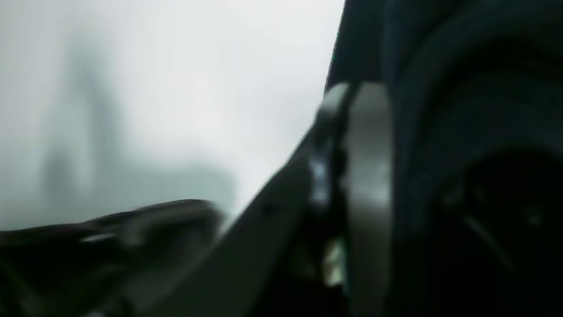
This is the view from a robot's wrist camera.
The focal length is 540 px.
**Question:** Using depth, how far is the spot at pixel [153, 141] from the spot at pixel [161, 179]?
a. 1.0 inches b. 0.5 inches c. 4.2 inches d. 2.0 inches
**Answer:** a. 1.0 inches

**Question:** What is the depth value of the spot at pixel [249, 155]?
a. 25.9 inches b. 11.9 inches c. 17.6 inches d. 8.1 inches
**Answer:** b. 11.9 inches

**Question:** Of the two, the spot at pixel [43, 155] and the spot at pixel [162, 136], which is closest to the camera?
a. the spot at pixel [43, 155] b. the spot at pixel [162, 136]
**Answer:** b. the spot at pixel [162, 136]

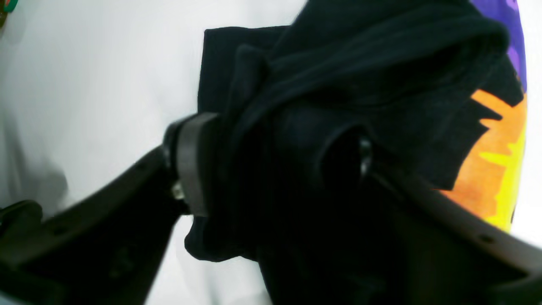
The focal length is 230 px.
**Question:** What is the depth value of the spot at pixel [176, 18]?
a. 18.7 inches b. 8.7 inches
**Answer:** b. 8.7 inches

